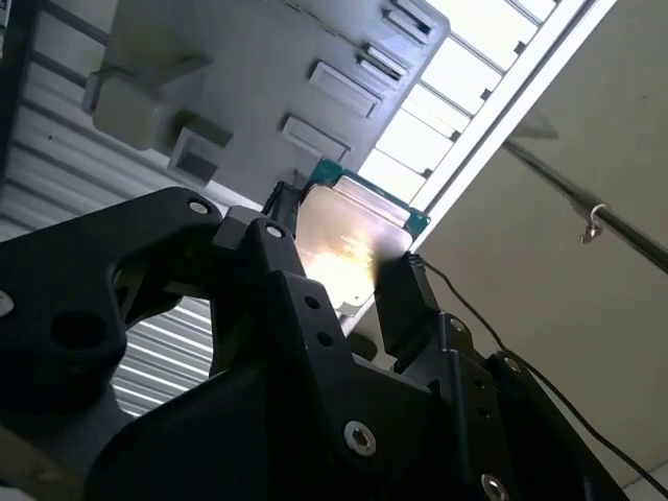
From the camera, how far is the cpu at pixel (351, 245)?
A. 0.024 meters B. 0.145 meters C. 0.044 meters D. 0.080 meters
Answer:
B.
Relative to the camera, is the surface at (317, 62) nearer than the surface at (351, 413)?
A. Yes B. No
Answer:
B.
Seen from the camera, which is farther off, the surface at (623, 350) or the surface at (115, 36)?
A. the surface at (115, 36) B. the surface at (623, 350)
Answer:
B.
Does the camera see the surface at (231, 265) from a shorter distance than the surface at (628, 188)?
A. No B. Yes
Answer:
B.
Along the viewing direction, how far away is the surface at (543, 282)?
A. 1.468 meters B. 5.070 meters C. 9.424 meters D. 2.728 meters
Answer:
A.
